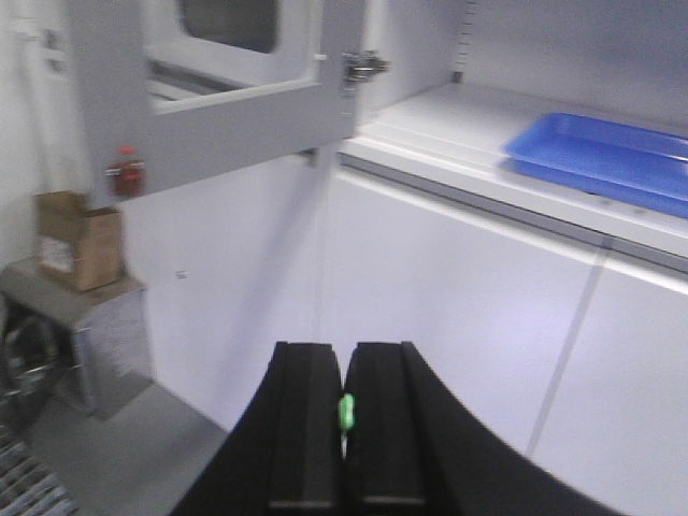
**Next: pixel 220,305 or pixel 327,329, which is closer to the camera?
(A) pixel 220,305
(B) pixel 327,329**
B

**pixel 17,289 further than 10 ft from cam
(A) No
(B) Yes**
A

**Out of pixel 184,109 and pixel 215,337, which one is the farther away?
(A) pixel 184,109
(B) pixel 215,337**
B

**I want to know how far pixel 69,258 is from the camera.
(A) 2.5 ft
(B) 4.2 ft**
B

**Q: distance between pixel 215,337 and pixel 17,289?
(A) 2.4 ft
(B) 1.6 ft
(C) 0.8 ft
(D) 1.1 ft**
B

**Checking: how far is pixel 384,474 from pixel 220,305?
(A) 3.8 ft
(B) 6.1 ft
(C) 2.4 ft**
A

